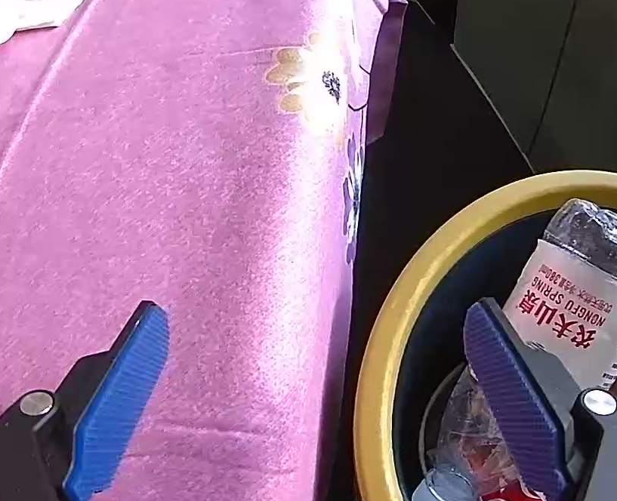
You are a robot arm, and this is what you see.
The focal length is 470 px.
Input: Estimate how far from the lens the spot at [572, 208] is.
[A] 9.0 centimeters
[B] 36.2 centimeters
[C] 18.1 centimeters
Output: [C]
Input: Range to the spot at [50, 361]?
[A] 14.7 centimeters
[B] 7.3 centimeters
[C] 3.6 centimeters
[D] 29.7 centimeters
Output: [A]
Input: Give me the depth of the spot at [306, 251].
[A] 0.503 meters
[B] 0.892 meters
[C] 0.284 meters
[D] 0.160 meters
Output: [D]
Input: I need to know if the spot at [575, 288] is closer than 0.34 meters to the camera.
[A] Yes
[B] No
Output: [A]
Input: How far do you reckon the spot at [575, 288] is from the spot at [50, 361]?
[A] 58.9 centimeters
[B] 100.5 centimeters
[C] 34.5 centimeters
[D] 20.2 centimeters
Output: [D]
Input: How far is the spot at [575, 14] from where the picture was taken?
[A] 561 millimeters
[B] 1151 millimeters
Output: [A]
